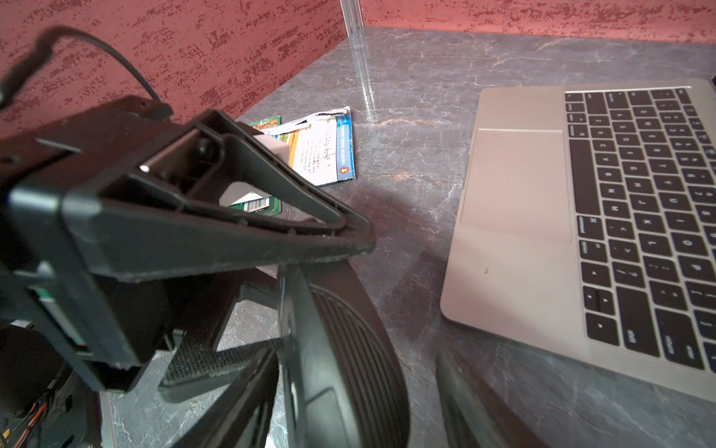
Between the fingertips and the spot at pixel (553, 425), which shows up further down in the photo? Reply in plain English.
In the photo, the spot at pixel (553, 425) appears further down.
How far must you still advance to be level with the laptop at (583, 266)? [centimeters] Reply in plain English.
The axial distance from the jaws to the laptop at (583, 266) is 9.4 cm.
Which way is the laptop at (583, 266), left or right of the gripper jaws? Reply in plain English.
To center on the laptop at (583, 266), the arm must translate right.
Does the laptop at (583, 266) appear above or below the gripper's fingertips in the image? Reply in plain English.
In the image, the laptop at (583, 266) is above the gripper's fingertips.
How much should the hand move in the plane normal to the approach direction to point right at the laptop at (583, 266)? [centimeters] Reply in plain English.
The sideways and vertical offset from the gripper's axis to the laptop at (583, 266) is 17.3 cm to the right and 2.7 cm down.
